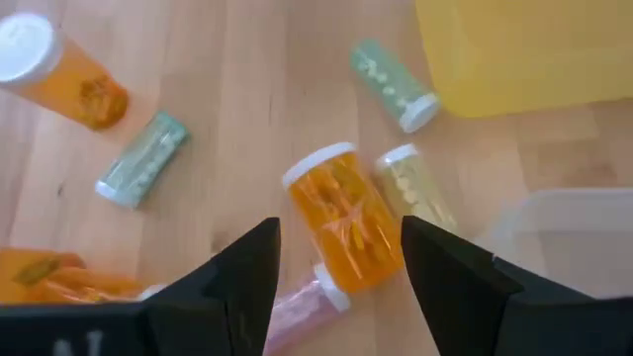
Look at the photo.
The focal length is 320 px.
**Question:** If a marble started at the yellow bin @ x=537, y=65 and rolled straight toward the left edge of the photo, would it cross the photo's centre line?
**Answer:** Yes.

**Question:** For the yellow bin @ x=537, y=65 to come late in a sideways sweep across the picture, which side should the sweep start on, right or left?
**Answer:** Left.

**Question:** If I want a cropped picture showing the slim teal vial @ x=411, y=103 without the orange bottle @ x=49, y=72, should I cut from the left or right side?
**Answer:** Left.

**Question:** If the photo were cut vertically halfway between the slim teal vial and the orange bottle @ x=49, y=72, would the orange bottle @ x=49, y=72 be on the left or right piece?
**Answer:** Left.

